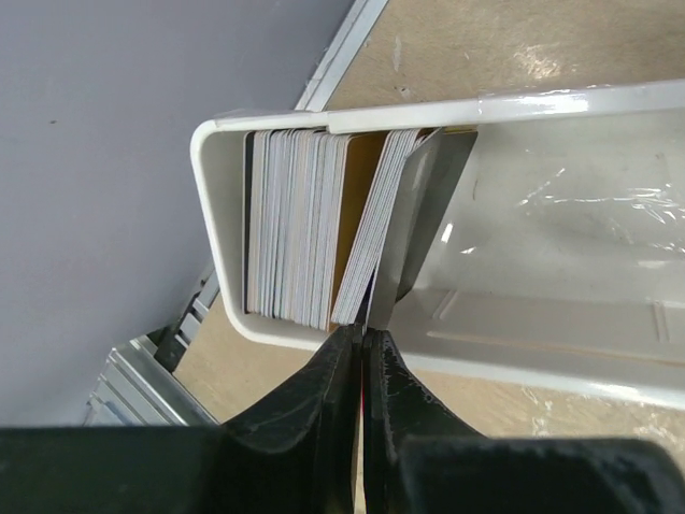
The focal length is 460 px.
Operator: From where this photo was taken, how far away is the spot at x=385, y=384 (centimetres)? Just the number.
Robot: 9.4
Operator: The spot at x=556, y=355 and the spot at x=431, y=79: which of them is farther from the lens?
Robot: spot at x=431, y=79
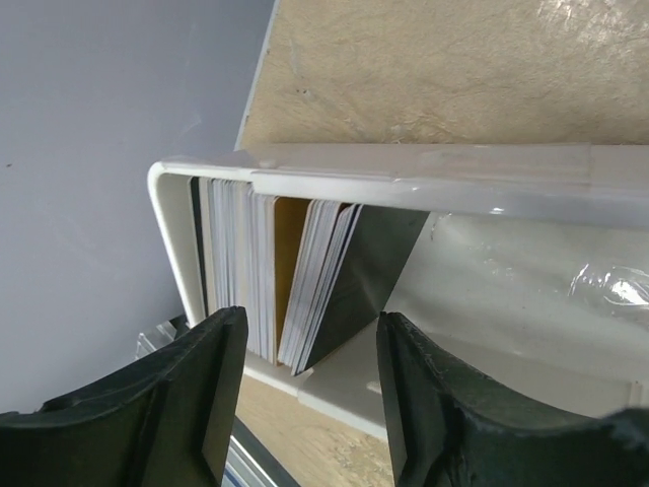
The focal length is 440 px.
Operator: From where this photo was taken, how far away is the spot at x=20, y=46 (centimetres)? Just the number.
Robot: 17.3
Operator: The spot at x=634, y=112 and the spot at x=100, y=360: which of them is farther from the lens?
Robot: spot at x=100, y=360
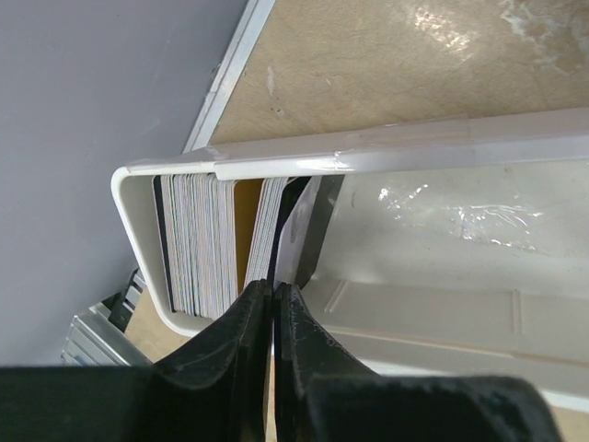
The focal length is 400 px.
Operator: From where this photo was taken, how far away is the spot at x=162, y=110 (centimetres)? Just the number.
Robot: 25.4
